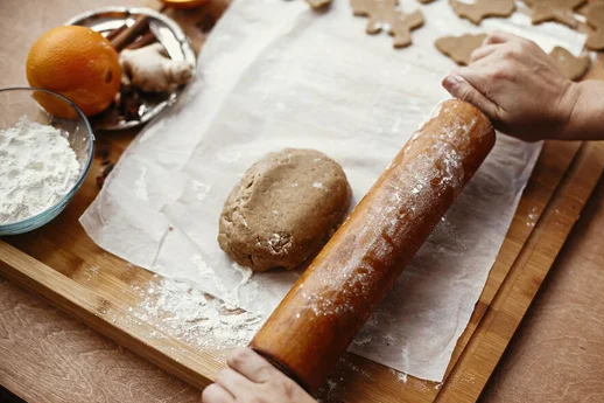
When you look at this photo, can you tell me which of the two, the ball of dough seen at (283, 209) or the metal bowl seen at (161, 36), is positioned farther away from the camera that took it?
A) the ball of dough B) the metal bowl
B) the metal bowl
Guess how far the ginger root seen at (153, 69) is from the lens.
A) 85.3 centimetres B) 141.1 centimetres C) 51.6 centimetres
A) 85.3 centimetres
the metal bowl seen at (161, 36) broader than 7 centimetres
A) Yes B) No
A) Yes
